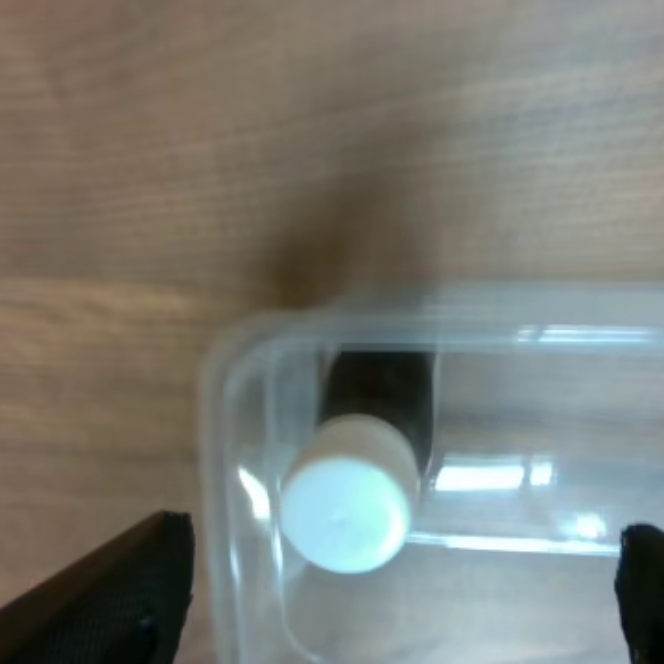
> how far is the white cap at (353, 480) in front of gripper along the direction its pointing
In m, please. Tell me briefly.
The axial distance from the jaws to the white cap at (353, 480) is 0.027 m.
